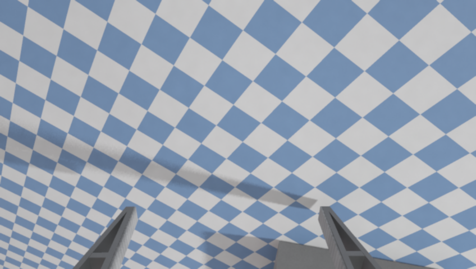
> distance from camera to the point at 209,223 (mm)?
160
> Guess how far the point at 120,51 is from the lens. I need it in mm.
106
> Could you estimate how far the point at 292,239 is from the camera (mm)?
155
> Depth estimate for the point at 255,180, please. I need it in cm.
13.3
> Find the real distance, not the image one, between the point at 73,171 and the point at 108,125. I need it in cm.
4.4
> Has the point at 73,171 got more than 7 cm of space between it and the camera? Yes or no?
yes
